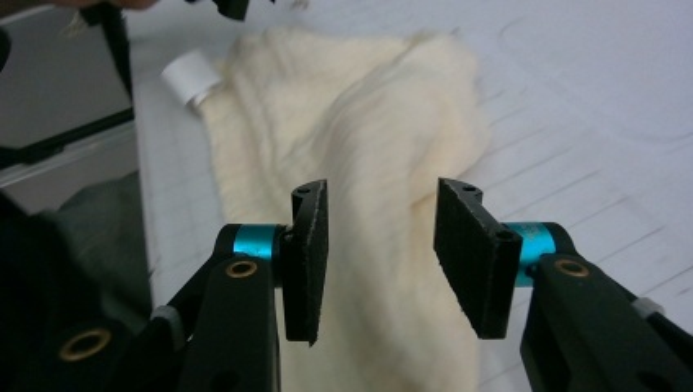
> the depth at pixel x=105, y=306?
27.8 centimeters
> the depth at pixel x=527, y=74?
24.1 centimeters
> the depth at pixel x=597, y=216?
17.5 centimeters
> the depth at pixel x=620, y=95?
21.8 centimeters
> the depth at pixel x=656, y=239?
16.4 centimeters
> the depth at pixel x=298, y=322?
7.6 centimeters
